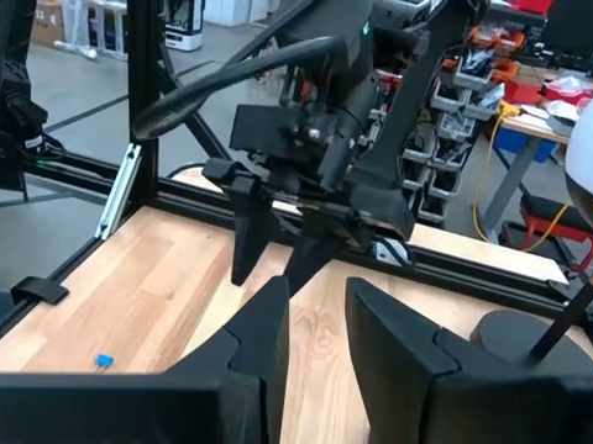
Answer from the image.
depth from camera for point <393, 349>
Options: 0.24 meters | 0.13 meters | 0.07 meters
0.07 meters

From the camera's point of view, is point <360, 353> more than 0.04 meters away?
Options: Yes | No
Yes

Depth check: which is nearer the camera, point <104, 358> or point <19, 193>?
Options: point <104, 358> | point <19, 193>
point <104, 358>

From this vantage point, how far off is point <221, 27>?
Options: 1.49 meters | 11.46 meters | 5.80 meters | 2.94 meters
5.80 meters

